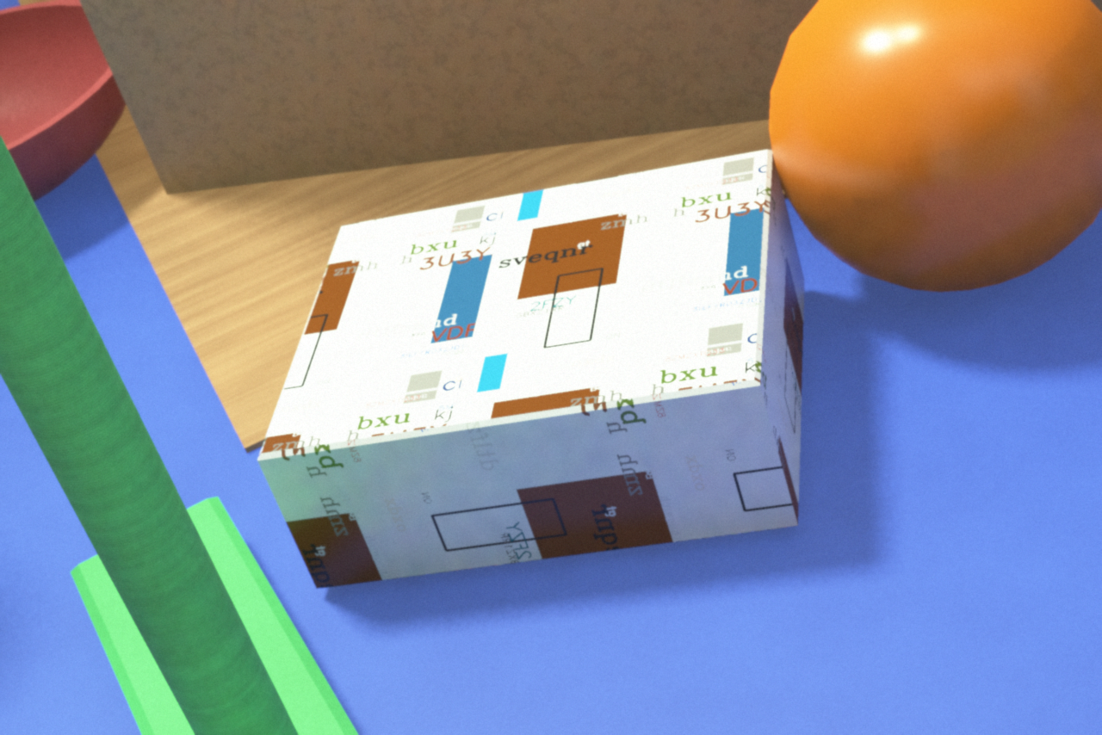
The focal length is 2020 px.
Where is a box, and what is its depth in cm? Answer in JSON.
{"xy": [547, 377], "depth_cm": 33.7}
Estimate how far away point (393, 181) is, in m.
0.476
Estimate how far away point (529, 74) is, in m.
0.457
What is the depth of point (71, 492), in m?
0.268
